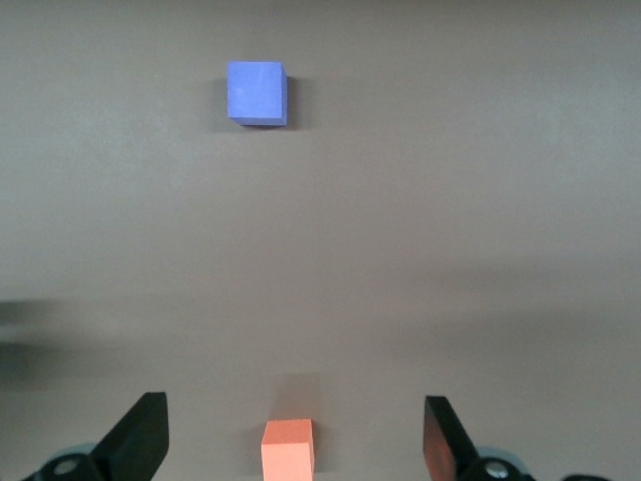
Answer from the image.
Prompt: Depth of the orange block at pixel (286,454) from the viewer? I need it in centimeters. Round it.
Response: ~54 cm.

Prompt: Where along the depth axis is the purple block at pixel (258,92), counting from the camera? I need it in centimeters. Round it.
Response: ~48 cm.

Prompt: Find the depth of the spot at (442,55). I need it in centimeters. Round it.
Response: ~53 cm.

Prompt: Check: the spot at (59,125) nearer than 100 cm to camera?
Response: Yes.

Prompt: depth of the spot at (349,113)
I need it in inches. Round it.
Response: ~21 in.

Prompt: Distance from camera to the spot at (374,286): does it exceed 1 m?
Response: No.

